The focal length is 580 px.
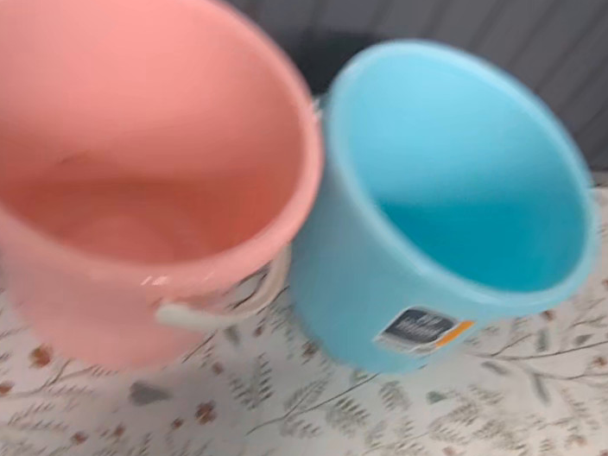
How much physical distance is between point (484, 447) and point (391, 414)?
95mm

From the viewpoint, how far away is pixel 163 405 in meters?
0.432

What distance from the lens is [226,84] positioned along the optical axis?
410 mm

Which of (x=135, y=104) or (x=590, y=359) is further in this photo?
(x=590, y=359)

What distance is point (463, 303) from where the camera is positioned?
14.50 inches

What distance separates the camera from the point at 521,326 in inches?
23.56

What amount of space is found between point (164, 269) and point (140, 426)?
18.4 centimetres

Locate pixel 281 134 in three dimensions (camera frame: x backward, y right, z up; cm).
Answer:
(-38.3, -1.4, 5.3)

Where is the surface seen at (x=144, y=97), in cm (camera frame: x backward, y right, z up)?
(-43.2, -11.3, 8.3)

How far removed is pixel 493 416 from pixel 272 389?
0.708ft

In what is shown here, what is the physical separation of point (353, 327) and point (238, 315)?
135 millimetres

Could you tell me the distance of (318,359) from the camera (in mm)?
497

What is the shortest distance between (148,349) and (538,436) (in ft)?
1.225

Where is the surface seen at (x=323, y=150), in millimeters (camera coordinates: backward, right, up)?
(-377, 13, 42)

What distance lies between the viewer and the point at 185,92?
42.5 cm

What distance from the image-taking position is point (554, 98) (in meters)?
0.674

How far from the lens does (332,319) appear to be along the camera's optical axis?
0.454m

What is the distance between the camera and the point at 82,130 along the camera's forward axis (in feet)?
1.447

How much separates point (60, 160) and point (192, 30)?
142mm
